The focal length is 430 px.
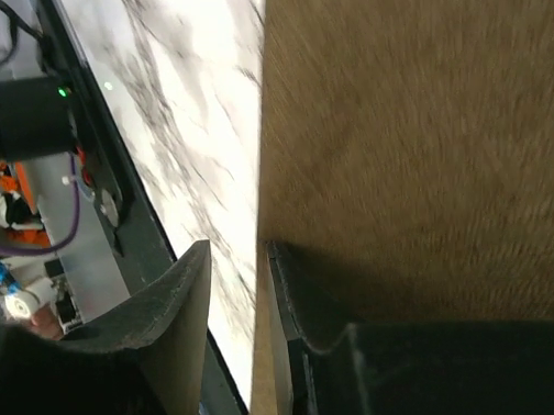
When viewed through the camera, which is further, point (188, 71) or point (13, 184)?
point (13, 184)

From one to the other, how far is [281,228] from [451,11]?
3.35 inches

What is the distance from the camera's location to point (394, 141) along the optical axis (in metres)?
0.111

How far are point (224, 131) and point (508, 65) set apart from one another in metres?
0.110

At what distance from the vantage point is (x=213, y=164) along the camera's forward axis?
18.8cm

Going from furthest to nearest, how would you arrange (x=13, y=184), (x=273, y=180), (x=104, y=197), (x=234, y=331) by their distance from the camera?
1. (x=13, y=184)
2. (x=104, y=197)
3. (x=234, y=331)
4. (x=273, y=180)

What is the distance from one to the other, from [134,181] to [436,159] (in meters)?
0.229

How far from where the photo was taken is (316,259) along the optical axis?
144mm

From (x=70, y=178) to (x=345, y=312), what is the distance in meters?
0.402

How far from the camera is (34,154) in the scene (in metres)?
0.320

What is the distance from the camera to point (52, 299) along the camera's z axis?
0.760m

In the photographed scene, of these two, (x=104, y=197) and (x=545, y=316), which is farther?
(x=104, y=197)

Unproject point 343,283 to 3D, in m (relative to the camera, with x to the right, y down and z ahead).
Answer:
(0.021, 0.024, 0.138)

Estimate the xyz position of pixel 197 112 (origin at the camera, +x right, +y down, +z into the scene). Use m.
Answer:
(-0.035, -0.042, 0.187)

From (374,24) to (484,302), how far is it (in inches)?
2.86

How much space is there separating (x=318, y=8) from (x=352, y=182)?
49 millimetres

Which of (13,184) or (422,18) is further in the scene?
(13,184)

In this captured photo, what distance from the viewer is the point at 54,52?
0.335 meters

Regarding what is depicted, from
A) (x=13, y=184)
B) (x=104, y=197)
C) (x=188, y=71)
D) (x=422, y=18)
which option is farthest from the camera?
(x=13, y=184)

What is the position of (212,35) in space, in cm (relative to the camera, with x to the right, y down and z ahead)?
(-2.4, -6.5, 16.0)

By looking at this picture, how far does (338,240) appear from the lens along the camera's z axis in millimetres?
135

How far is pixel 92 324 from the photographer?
79mm

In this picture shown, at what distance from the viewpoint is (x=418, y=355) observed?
3.3 cm
